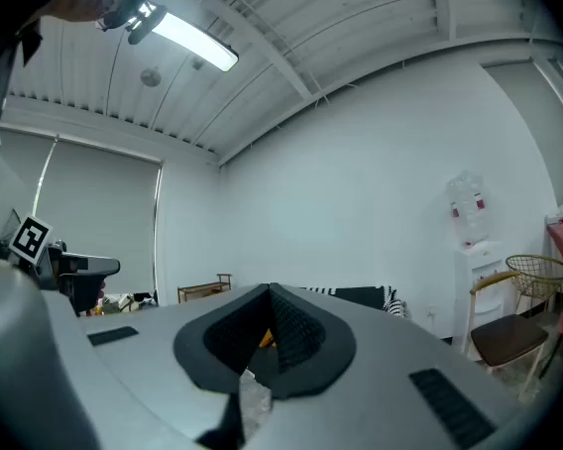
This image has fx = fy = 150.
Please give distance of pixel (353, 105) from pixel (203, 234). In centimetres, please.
roughly 256.6 centimetres

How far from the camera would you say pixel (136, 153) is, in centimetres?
Estimated at 140.6 centimetres.

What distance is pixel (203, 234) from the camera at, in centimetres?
Maybe 210.0 centimetres.

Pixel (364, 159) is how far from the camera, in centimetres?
I'd say 121.1 centimetres.

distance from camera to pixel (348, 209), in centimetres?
Pixel (348, 209) sits about 128.9 centimetres away.

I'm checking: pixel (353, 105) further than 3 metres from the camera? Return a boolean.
False

